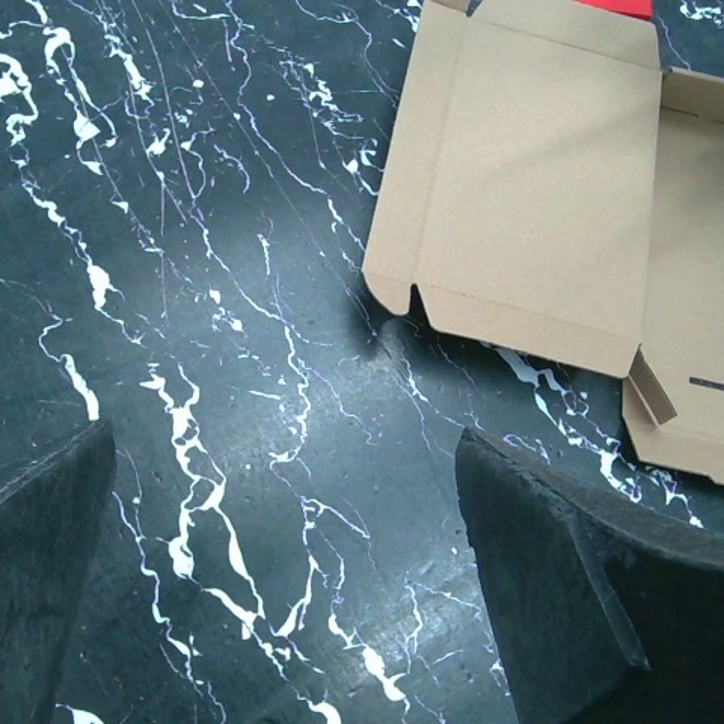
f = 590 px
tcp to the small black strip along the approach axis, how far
138 mm
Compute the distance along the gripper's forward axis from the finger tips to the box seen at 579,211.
208 mm
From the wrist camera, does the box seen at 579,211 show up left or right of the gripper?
right
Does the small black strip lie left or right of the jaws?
right
